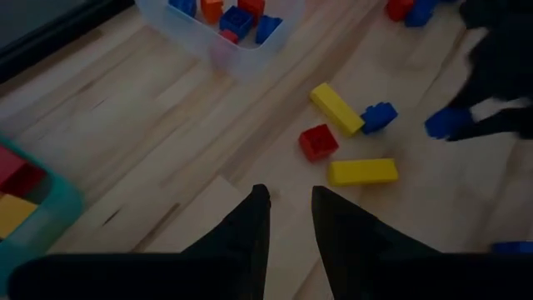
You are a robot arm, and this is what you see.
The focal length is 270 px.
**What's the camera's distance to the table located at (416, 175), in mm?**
323mm

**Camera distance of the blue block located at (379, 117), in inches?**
12in

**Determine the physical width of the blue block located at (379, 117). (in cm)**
4cm

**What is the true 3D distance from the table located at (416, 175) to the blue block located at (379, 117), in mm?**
87mm

